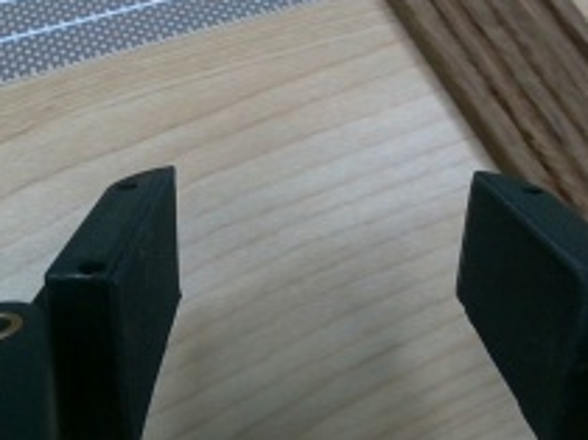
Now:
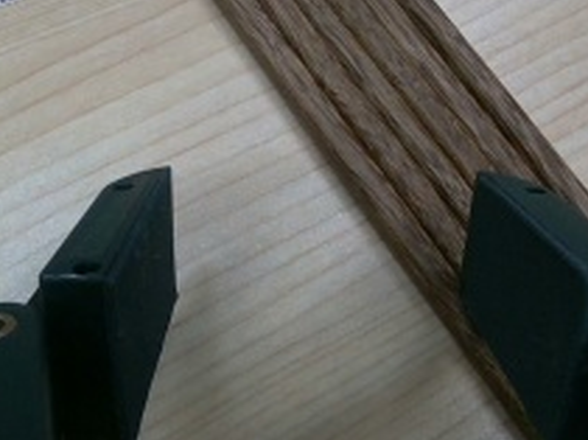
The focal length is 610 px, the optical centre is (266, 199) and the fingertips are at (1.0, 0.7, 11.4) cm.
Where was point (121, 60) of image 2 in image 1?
[333, 92]
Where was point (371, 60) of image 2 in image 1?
[570, 123]
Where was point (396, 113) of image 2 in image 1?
out of view
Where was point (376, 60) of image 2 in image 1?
[576, 123]
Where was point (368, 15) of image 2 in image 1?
[567, 79]
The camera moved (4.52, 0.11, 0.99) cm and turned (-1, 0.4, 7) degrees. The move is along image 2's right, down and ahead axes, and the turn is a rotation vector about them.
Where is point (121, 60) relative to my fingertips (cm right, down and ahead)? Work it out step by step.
Match in image 1: (333, 92)
Lens distortion: small
Without the rotation = (333, 92) rotated by (1, -0.4, -7) degrees = (315, 74)
Parallax in x = 315 − 121 = 194 px
Pixels from centre = 315 − 266 = 49 px
Depth = (focal length × move right − pixels from centre × move ahead) / parallax = (610 × 4.52 − 49 × 0.99) / 194 = (2757.2 − 48.51) / 194 = 2708.69 / 194 = 14.0 cm
Right of the camera = (x − centre x) × depth / focal length = (121 − 266) × 14.0 / 610 = -3.3 cm
Down from the camera = (y − centre y) × depth / focal length = (60 − 199) × 14.0 / 610 = -3.2 cm
From the fingertips = (right, down, depth) − fingertips = (-3.3, -3.2, 14.0) − (1.0, 0.7, 11.4) = (-4.3, -3.9, 2.6) cm
If I closed now, would that point be between the fingertips? no
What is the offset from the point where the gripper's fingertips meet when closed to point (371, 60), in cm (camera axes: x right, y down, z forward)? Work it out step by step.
Match in image 1: (570, 123)
Lens distortion: small
Without the rotation = (570, 123) rotated by (1, -0.4, -7) degrees = (553, 76)
Parallax in x = 553 − 371 = 182 px
Pixels from centre = 553 − 266 = 287 px
Depth = (focal length × move right − pixels from centre × move ahead) / parallax = (610 × 4.52 − 287 × 0.99) / 182 = (2757.2 − 284.13) / 182 = 2473.07 / 182 = 13.6 cm
Right of the camera = (x − centre x) × depth / focal length = (371 − 266) × 13.6 / 610 = 2.3 cm
Down from the camera = (y − centre y) × depth / focal length = (60 − 199) × 13.6 / 610 = -3.1 cm
From the fingertips = (right, down, depth) − fingertips = (2.3, -3.1, 13.6) − (1.0, 0.7, 11.4) = (1.3, -3.8, 2.2) cm
If I closed now, would that point be between the fingertips? no
